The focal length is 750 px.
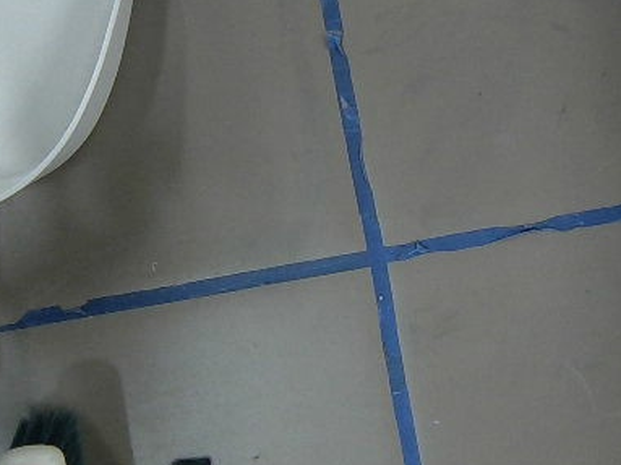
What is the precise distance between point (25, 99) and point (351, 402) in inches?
10.35

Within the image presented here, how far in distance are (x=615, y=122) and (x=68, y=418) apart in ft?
1.227

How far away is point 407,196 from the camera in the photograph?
445 mm

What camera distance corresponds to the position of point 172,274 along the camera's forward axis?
1.514ft

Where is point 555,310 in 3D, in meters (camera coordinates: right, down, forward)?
(0.148, 0.047, 0.448)

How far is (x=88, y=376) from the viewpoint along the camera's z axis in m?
0.474

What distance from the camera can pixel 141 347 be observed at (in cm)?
46.9

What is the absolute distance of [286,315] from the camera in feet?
1.508

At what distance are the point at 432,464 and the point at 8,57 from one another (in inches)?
13.73

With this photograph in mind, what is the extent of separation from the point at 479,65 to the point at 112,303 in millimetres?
260

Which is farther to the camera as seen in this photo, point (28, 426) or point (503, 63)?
point (28, 426)

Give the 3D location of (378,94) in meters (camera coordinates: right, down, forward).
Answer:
(0.040, -0.081, 0.438)

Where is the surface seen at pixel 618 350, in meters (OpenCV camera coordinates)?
(0.187, 0.073, 0.448)

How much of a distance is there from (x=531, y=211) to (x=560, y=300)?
0.058m

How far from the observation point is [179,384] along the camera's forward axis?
0.470 metres

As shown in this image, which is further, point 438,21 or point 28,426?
point 28,426

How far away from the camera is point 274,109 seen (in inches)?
17.46

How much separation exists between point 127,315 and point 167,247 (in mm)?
48

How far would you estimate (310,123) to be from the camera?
0.443m

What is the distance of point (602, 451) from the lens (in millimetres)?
458

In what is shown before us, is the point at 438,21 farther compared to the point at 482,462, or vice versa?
the point at 482,462
